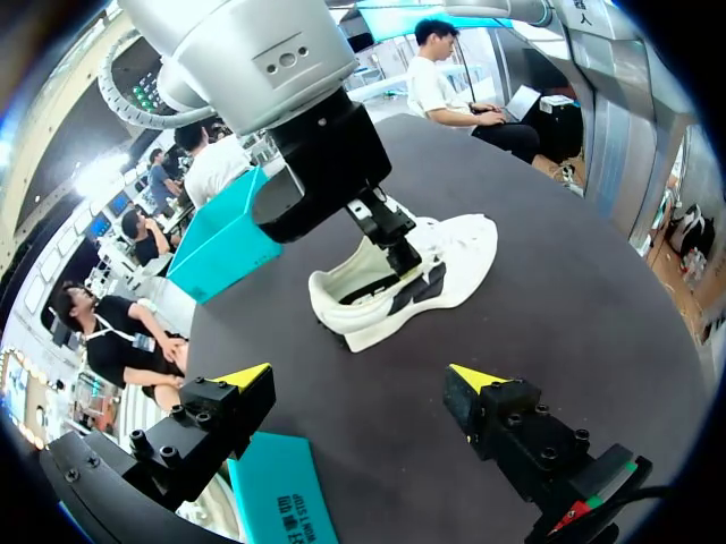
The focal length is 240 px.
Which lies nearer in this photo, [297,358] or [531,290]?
[531,290]

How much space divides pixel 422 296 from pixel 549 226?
0.931 ft

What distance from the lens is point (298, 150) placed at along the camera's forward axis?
12.8 cm

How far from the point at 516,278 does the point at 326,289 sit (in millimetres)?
276

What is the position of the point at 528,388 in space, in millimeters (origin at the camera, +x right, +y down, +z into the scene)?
(59, 39, 63)

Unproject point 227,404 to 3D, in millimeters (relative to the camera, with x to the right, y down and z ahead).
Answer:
(-45, 43, 64)

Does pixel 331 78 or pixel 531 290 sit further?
pixel 531 290

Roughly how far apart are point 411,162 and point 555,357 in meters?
0.577

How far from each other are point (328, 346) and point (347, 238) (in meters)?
0.232

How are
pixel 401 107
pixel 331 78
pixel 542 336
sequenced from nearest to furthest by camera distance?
1. pixel 331 78
2. pixel 542 336
3. pixel 401 107

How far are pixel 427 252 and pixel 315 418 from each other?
10.64 inches

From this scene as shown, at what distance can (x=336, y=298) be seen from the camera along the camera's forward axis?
1.108 feet

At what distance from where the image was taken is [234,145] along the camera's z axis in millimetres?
1172

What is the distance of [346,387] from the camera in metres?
0.307

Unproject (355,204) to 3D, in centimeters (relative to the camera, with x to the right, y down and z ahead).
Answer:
(-0.4, -5.7, 18.2)

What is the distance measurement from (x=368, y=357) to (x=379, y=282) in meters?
0.107

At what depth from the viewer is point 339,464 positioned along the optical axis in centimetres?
23.9

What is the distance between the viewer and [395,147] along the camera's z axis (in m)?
0.693

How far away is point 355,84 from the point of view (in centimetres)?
408.5

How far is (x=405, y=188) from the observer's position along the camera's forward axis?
20.87 inches

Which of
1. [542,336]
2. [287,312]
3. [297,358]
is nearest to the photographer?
[542,336]

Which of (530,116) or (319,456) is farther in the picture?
(530,116)

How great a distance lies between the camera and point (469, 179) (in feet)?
1.543
